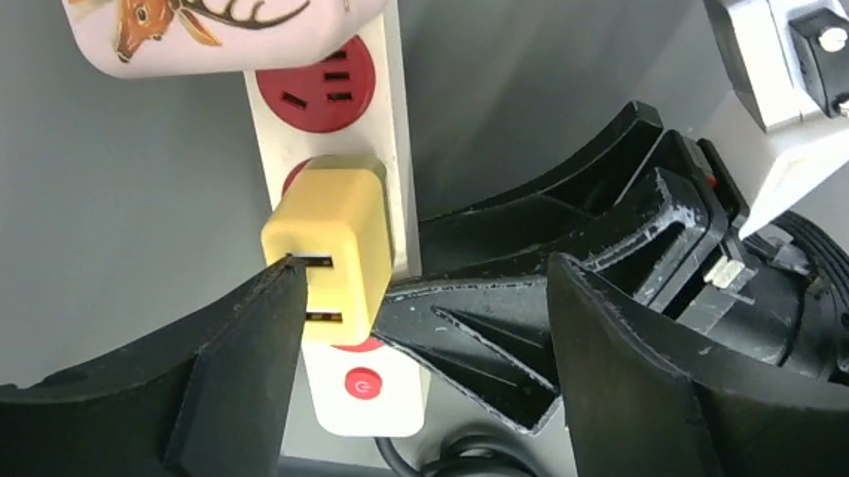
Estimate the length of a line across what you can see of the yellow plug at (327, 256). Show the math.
Actual size ≈ 5.5 cm
Opposite edges: (327, 156), (327, 344)
Size in the image = 344 − 156 = 188 px
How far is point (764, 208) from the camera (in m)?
0.162
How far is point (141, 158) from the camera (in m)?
0.207
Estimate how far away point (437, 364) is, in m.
0.203
